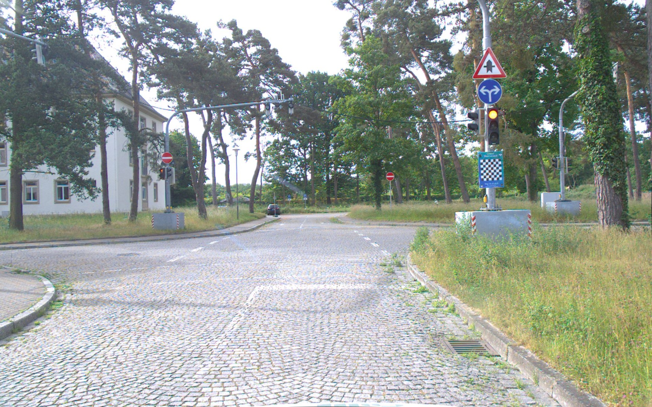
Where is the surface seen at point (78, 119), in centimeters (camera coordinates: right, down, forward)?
(-1296, -396, 2816)

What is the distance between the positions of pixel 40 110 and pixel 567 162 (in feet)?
91.6

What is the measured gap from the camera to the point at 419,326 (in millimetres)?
6846

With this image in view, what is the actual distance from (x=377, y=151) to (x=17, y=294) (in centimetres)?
3257

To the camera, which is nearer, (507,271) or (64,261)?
(507,271)

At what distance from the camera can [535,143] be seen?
42.4 metres

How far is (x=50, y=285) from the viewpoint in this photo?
1190cm

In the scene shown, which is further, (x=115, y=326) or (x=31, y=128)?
(x=31, y=128)

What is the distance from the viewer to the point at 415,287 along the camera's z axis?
33.3 feet

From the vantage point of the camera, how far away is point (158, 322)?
734 centimetres

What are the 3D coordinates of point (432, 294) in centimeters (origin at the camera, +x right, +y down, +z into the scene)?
(167, 148, 908)

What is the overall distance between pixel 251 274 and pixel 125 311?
375 centimetres

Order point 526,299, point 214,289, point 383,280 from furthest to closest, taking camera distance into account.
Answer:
point 383,280
point 214,289
point 526,299

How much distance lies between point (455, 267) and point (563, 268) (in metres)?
1.80

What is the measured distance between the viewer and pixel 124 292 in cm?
1064

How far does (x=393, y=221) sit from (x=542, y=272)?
96.5ft

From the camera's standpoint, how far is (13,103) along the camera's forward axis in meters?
25.4

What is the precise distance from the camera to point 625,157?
1379cm

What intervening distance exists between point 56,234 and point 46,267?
13.1 m

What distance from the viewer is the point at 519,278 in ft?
27.3

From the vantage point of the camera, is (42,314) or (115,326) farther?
(42,314)

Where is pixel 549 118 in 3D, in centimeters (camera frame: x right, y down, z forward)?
(1818, -647, 4563)

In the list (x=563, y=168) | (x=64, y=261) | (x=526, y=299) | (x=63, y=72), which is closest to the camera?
(x=526, y=299)
